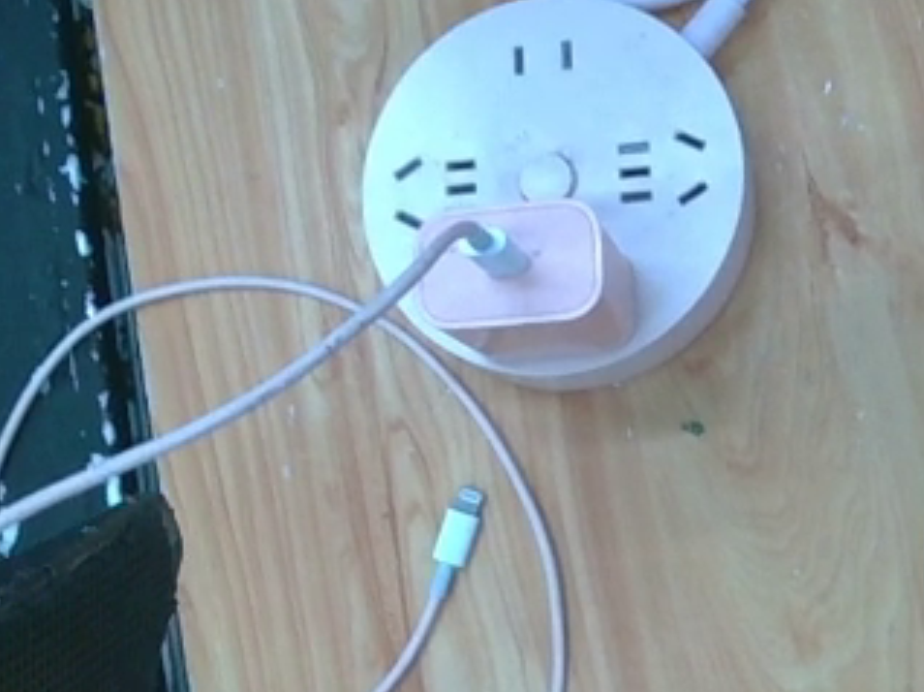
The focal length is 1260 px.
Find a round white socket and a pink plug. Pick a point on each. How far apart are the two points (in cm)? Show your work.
Round white socket: at (553, 106), depth ≈ 32.1 cm
Pink plug: at (530, 298), depth ≈ 26.9 cm
Offset across the image ≈ 5.2 cm
Depth offset = 32.1 - 26.9 = 5.2 cm
Distance = √(offset across the image² + depth offset²) = √(5.2² + 5.2²) = 7.4 cm
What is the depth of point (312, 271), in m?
0.36
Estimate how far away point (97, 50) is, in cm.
39.5
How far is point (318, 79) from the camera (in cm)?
36.8
